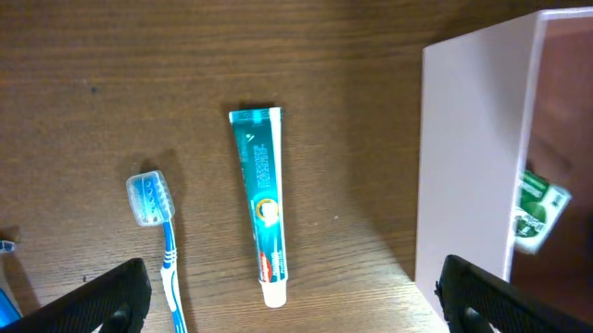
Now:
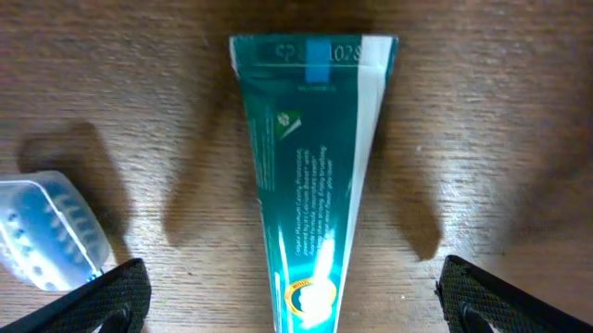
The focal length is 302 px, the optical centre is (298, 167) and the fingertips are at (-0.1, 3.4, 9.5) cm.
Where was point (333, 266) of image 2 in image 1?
[274, 192]
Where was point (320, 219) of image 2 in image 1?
[265, 171]
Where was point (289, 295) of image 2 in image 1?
[257, 209]
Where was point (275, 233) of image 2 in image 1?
[249, 180]
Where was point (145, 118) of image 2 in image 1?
[195, 145]
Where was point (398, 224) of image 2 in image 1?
[302, 180]
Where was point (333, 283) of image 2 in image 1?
[275, 202]
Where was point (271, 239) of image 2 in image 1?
[248, 183]
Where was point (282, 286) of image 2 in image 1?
[254, 205]
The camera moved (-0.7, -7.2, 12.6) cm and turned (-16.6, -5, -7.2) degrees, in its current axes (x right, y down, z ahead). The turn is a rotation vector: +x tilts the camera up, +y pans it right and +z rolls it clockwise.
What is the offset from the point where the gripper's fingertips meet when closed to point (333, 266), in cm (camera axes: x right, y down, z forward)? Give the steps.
Same point in image 1: (274, 192)
Lens distortion: small
With the camera's turn undone = (274, 192) rotated by (16.6, 5, 7.2) degrees = (303, 102)
Shift in y = 102 - 266 = -164 px
Pixels from centre = 102 - 167 = -65 px
Depth = (focal length * move down - pixels from centre * move ahead) / shift = (302 * (-7.2) - (-65) * 12.6) / (-164) = (-2174.4 - (-819)) / (-164) = -1355.4 / (-164) = 8.3 cm
Right of the camera = (x - centre x) * depth / focal length = (333 - 298) * 8.3 / 302 = 1.0 cm
Down from the camera = (y - centre y) * depth / focal length = (266 - 167) * 8.3 / 302 = 2.7 cm
Offset = (right, down, depth) - fingertips = (1.0, 2.7, 8.3) - (-0.1, 3.4, 9.5) = (1.1, -0.7, -1.2) cm
Between the fingers? maybe
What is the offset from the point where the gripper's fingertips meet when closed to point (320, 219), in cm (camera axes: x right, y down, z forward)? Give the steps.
Same point in image 1: (265, 171)
Lens distortion: small
With the camera's turn undone = (265, 171) rotated by (16.6, 5, 7.2) degrees = (296, 79)
Shift in y = 79 - 219 = -140 px
Pixels from centre = 79 - 167 = -88 px
Depth = (focal length * move down - pixels from centre * move ahead) / shift = (302 * (-7.2) - (-88) * 12.6) / (-140) = (-2174.4 - (-1108.8)) / (-140) = -1065.6 / (-140) = 7.6 cm
Right of the camera = (x - centre x) * depth / focal length = (320 - 298) * 7.6 / 302 = 0.6 cm
Down from the camera = (y - centre y) * depth / focal length = (219 - 167) * 7.6 / 302 = 1.3 cm
Offset = (right, down, depth) - fingertips = (0.6, 1.3, 7.6) - (-0.1, 3.4, 9.5) = (0.7, -2.1, -1.9) cm
Between the fingers? no
